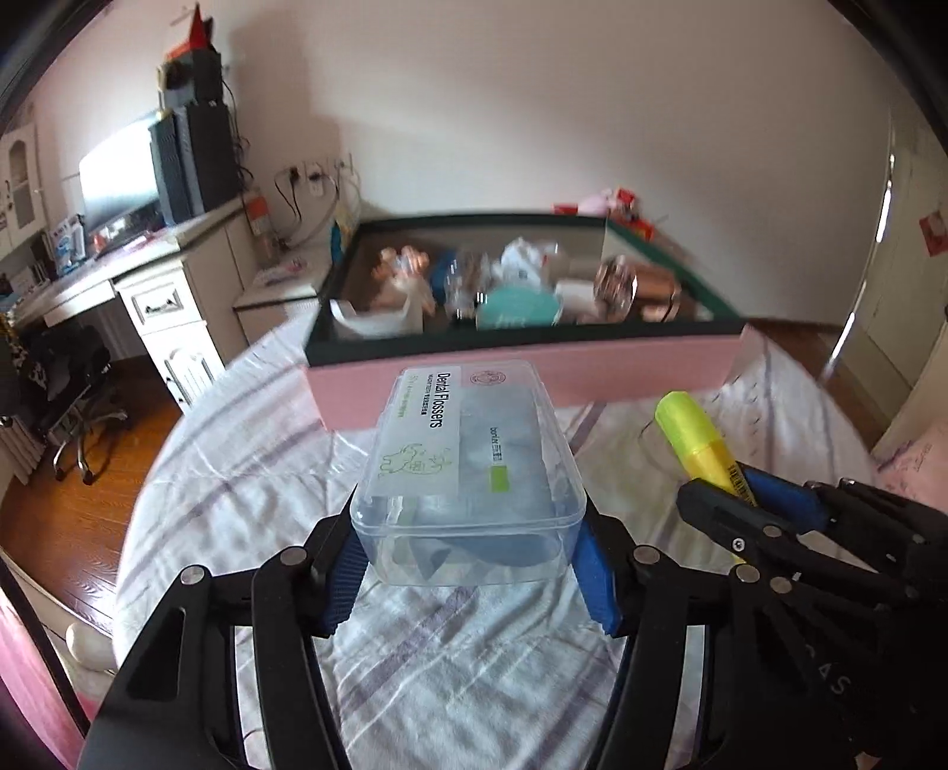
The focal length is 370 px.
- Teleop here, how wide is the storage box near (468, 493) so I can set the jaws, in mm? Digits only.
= 61
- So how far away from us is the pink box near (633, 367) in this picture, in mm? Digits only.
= 200
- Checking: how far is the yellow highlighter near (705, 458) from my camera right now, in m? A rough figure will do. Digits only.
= 0.12
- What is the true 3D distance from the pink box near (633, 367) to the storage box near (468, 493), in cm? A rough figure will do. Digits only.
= 15
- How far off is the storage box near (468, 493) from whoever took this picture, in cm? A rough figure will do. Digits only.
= 9
